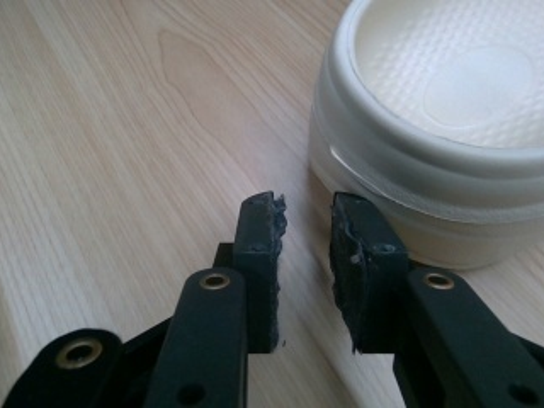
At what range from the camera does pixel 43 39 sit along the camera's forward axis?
0.568 feet

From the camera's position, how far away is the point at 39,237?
128 millimetres

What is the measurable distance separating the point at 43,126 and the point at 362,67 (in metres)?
0.129

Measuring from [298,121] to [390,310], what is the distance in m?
0.091

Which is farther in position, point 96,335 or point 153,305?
point 153,305

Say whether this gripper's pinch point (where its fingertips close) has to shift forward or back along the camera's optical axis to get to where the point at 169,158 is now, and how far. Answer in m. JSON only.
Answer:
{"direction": "forward", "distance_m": 0.028}

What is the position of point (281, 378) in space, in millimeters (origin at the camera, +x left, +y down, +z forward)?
(-3, 50, 105)

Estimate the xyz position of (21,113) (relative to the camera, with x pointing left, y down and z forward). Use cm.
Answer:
(10.5, -3.8, 15.4)

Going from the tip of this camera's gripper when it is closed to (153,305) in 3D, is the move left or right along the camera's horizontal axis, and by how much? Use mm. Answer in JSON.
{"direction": "left", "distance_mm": 47}

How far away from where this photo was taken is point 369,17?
0.318 feet

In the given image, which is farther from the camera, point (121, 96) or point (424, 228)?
point (121, 96)

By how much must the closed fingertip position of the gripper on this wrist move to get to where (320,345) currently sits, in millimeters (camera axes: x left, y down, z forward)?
(-5, 35, -4)

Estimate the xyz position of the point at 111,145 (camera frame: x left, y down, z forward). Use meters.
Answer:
(0.063, -0.023, 0.144)

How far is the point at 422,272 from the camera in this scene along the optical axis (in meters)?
0.071

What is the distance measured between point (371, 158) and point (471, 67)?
4.0cm

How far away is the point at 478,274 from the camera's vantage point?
99 mm

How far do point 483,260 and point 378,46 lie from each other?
0.064 m

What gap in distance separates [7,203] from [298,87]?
120 mm

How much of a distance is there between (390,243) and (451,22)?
0.229 feet

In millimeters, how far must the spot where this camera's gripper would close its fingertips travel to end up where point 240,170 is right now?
37

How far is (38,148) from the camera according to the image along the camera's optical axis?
0.145 metres

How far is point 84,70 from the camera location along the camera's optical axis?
0.535ft

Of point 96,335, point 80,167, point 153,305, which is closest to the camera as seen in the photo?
point 96,335

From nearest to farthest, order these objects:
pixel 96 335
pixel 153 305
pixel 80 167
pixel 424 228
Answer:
1. pixel 96 335
2. pixel 424 228
3. pixel 153 305
4. pixel 80 167

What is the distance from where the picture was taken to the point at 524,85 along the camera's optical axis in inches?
3.63

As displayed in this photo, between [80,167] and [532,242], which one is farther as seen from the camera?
[80,167]

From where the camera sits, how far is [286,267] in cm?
12.0
